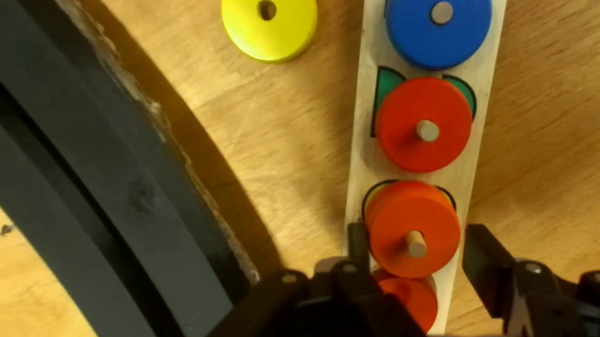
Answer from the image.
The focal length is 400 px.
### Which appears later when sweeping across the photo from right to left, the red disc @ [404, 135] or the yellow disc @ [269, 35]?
the yellow disc

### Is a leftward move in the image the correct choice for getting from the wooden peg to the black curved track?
yes

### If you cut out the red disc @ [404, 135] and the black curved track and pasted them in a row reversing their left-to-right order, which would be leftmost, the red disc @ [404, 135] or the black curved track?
the red disc

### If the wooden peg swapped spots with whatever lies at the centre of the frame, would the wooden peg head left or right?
left

